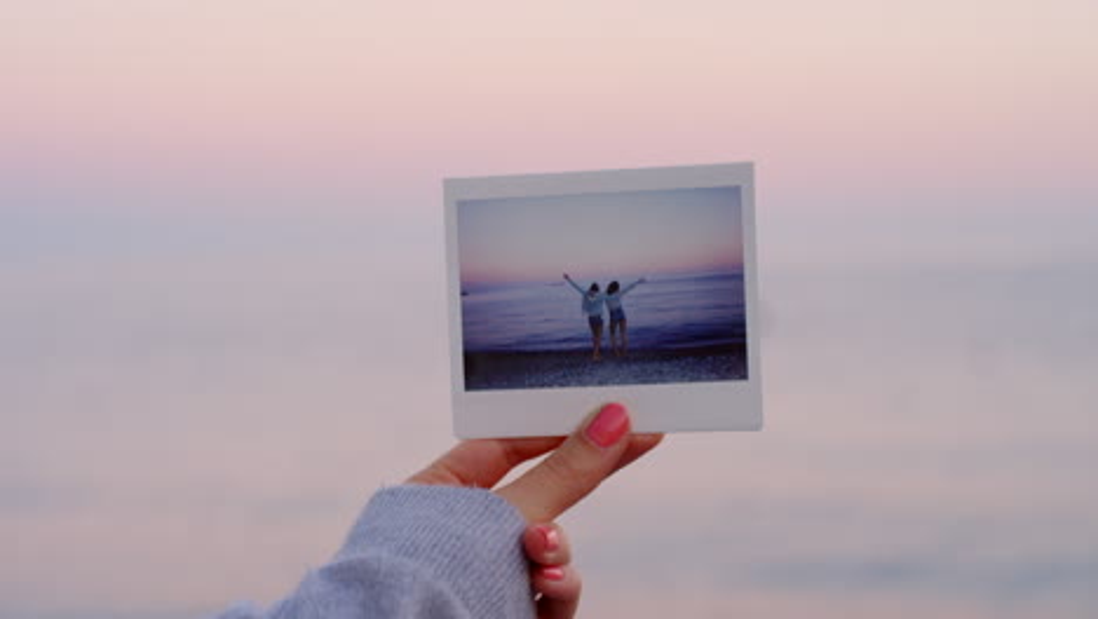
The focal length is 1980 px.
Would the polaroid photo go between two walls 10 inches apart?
yes
